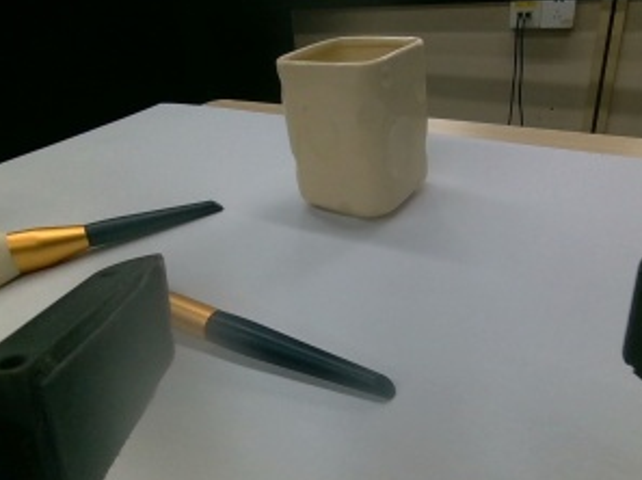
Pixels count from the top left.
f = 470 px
I'm wondering whether the cup is less wide than 5 centimeters.
No.
